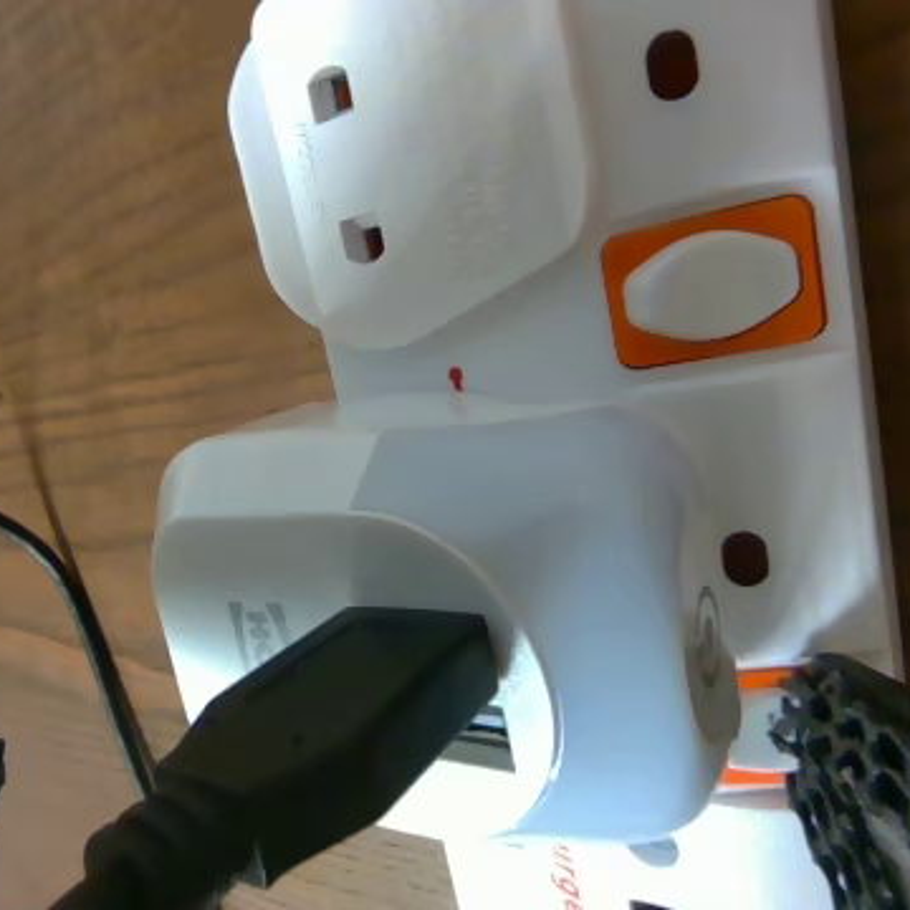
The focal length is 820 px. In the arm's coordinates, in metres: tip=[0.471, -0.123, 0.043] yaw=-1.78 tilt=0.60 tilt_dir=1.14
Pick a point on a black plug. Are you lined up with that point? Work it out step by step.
Black plug: pixel (302, 754)
Where the gripper would land, going straight down: (543, 577)
Gap right in the picture: about 0.014 m (as if seen from straight overhead; perspective puts the point's pixel left of the landing spot)
Gap up in the picture: about 0.024 m (as if seen from straight overhead; perspective puts the point's pixel below the landing spot)
Picture right, in the arm's axes = (cos(yaw), sin(yaw)) = (cos(-1.78), sin(-1.78)) = (-0.208, -0.978)
Picture up, in the arm's axes = (-sin(yaw), cos(yaw)) = (0.978, -0.208)
Move = gap right * picture right + gap up * picture up = 0.014 * (-0.208, -0.978) + 0.024 * (0.978, -0.208) = (0.021, -0.019) m
Target = tip + move = (0.471, -0.123) + (0.021, -0.019) = (0.492, -0.142) m
Length of the move = sqrt(0.021^2 + (-0.019)^2) = 0.028 m
Lined up (within 0.02 m)? 0.028 >= 0.02, so no
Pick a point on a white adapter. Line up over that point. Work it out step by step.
White adapter: pixel (544, 168)
Where the gripper would land, going straight down: (543, 577)
Gap right in the picture: about 0.008 m
Gap up in the picture: about 0.064 m
Picture right, in the arm's axes = (cos(yaw), sin(yaw)) = (cos(-1.78), sin(-1.78)) = (-0.208, -0.978)
Picture up, in the arm's axes = (-sin(yaw), cos(yaw)) = (0.978, -0.208)
Move = gap right * picture right + gap up * picture up = 0.008 * (-0.208, -0.978) + 0.064 * (0.978, -0.208) = (0.061, -0.021) m
Target = tip + move = (0.471, -0.123) + (0.061, -0.021) = (0.532, -0.144) m
Length of the move = sqrt(0.061^2 + (-0.021)^2) = 0.065 m
Lined up already (within 0.02 m)? 0.065 >= 0.02, so no
